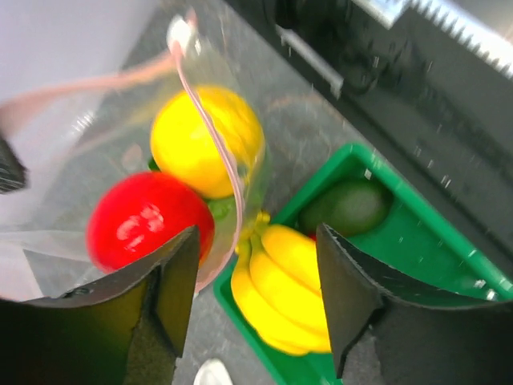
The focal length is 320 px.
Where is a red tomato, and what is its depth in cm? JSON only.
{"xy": [150, 206], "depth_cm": 18.4}
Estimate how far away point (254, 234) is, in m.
0.335
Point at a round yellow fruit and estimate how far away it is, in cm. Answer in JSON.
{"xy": [184, 151], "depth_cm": 20.0}
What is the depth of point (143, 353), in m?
0.077
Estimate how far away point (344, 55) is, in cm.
35.8
